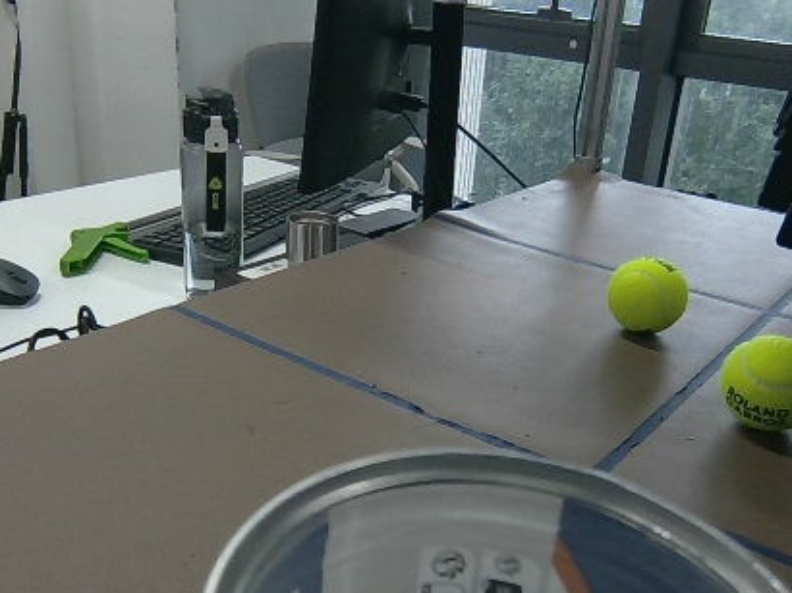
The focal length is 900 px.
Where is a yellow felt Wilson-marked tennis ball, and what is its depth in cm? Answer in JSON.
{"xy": [771, 373], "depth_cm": 61.1}
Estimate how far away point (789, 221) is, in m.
0.536
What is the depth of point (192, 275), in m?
1.034
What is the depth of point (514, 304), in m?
0.834
